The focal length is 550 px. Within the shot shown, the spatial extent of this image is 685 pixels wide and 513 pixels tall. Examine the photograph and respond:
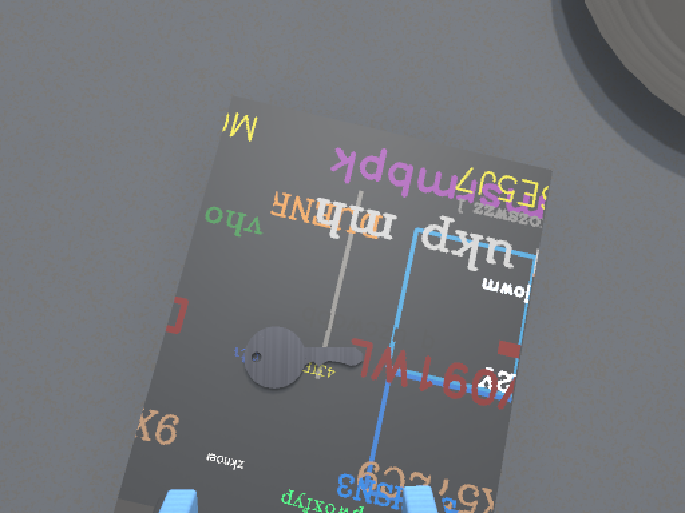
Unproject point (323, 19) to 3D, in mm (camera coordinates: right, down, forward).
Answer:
(-10, -121, 282)

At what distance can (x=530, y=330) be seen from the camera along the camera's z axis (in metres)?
0.26

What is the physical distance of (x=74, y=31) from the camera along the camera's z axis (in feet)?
0.90

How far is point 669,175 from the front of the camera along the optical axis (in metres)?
0.28

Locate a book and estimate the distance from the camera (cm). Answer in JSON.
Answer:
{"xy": [343, 277], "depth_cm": 22.8}

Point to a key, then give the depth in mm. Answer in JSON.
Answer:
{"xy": [288, 357], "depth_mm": 218}

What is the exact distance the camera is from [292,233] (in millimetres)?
230

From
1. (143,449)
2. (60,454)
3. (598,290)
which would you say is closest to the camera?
(143,449)

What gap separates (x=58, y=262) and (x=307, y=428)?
5.51 inches

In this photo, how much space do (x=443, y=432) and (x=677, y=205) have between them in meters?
0.17

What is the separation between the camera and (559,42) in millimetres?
285

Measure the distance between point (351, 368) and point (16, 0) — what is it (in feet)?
0.81

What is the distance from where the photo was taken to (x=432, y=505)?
6.12 inches

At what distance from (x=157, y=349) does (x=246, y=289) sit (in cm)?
5.9

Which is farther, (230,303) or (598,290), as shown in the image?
(598,290)

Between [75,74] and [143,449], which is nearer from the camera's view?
[143,449]

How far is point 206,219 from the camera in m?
0.23

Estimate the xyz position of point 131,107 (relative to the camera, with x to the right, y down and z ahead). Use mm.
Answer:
(-103, -73, 270)

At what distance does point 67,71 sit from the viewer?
0.27 metres
